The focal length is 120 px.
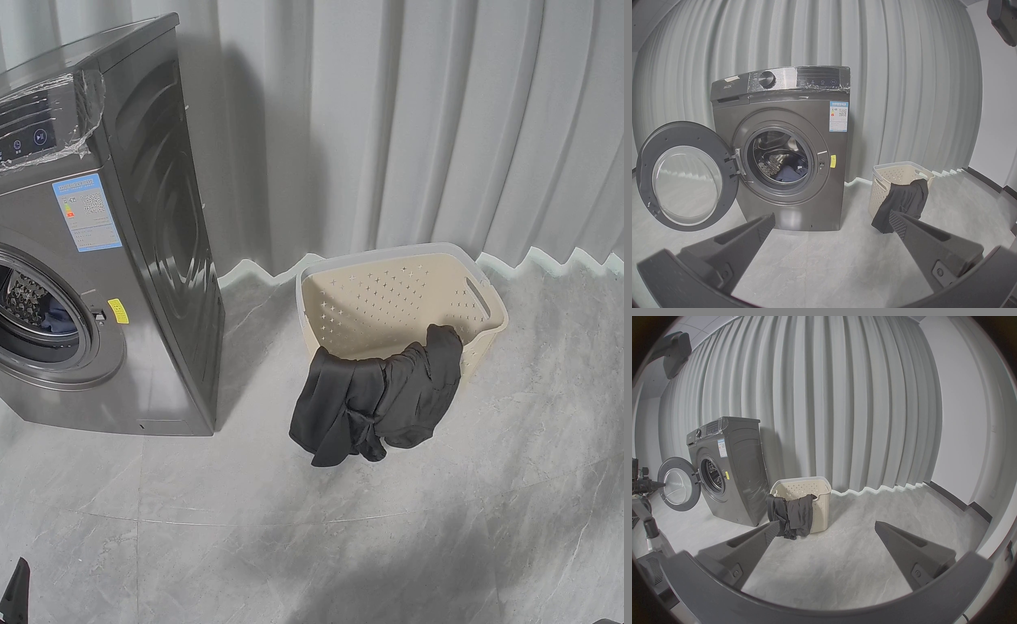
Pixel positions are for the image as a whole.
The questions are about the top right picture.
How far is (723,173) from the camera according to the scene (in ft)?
1.388

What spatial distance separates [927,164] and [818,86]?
150.2 cm

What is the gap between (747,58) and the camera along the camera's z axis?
29.23 inches

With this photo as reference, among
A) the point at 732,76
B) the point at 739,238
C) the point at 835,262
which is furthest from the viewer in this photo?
the point at 835,262

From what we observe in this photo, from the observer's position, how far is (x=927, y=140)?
3.290 ft

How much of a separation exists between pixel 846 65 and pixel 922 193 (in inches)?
40.73

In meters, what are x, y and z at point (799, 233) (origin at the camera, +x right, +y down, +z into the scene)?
(-0.151, 0.481, 0.649)

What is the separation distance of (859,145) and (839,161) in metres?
0.640

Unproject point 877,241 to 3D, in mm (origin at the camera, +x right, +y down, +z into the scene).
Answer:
(304, 509, 575)

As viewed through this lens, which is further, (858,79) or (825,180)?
(858,79)

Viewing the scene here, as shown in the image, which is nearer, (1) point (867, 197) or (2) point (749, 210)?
(2) point (749, 210)

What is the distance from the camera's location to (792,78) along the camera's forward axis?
1.226 ft

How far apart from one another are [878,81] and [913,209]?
3.142 ft

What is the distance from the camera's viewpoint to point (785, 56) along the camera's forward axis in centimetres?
76.2

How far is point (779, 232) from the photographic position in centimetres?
64.7

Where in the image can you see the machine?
(793, 128)

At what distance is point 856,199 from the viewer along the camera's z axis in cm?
94.6

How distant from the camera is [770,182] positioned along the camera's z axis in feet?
1.958
